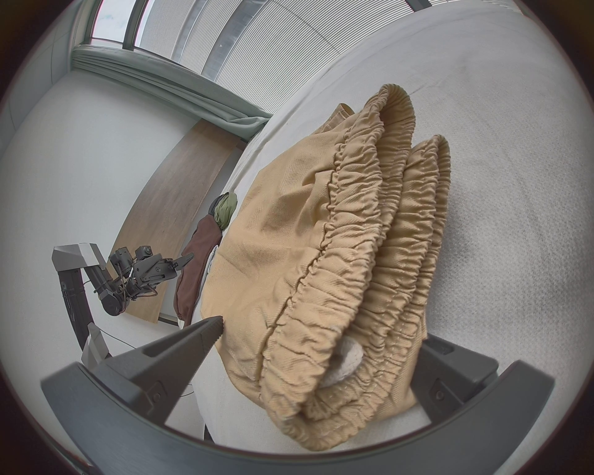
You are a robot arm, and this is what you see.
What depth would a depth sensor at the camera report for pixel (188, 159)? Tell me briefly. 91.8cm or so.
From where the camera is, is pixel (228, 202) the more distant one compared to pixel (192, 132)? No.
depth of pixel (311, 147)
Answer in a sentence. I'd estimate 12.0cm.
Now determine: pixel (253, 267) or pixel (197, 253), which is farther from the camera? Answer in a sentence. Pixel (197, 253) is more distant.
